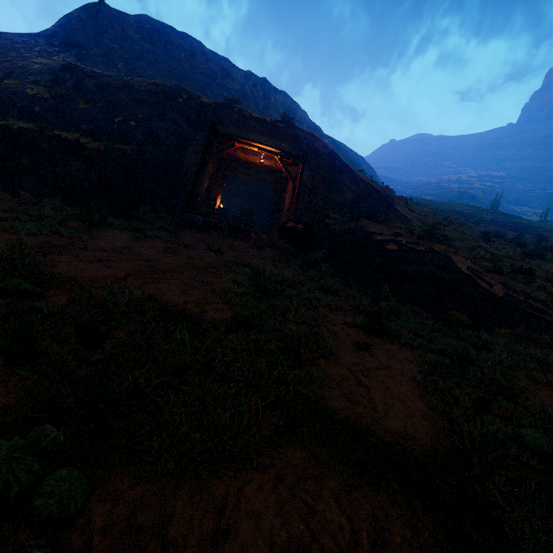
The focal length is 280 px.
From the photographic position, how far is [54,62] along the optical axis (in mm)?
22953

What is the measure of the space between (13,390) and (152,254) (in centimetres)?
536

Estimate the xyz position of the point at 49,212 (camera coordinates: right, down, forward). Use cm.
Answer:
(-658, -184, 802)

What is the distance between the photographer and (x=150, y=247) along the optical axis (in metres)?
7.81

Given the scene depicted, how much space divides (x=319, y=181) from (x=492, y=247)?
33.2 ft

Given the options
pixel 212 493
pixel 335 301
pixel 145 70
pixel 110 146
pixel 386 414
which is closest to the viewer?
pixel 212 493

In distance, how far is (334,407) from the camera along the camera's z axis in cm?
267

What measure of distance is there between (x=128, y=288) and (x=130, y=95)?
61.5 ft

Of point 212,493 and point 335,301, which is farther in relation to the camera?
point 335,301

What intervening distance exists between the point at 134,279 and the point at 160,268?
3.71ft

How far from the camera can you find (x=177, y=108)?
1702 centimetres

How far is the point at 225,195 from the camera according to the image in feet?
94.0

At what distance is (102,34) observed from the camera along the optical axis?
32.6m

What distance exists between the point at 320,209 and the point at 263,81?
40.9 m

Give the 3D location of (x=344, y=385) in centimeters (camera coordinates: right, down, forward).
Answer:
(78, 126, 320)

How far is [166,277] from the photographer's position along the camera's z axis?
18.3ft

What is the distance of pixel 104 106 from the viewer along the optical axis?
16.2m

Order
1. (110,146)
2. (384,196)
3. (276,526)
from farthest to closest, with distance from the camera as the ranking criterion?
(384,196) > (110,146) > (276,526)

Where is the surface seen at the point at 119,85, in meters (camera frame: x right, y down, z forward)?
(-10.03, -12.24, 17.69)

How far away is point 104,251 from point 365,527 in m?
6.57

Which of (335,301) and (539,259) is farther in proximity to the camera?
(539,259)

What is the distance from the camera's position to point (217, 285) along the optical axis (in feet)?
19.5

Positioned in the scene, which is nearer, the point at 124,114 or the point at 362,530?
the point at 362,530
